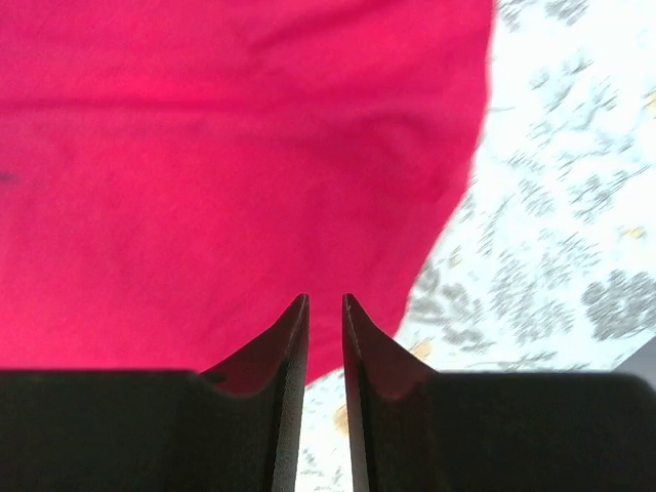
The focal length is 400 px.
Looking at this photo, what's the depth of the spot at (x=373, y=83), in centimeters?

Approximately 21.4 centimeters

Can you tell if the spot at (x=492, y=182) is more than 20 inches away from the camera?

No

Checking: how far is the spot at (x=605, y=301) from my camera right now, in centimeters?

Approximately 26.3 centimeters

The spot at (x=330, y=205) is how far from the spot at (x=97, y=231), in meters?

Approximately 0.142 meters

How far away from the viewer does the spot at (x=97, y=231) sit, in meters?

Approximately 0.243 meters

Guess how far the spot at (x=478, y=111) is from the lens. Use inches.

Approximately 8.7 inches

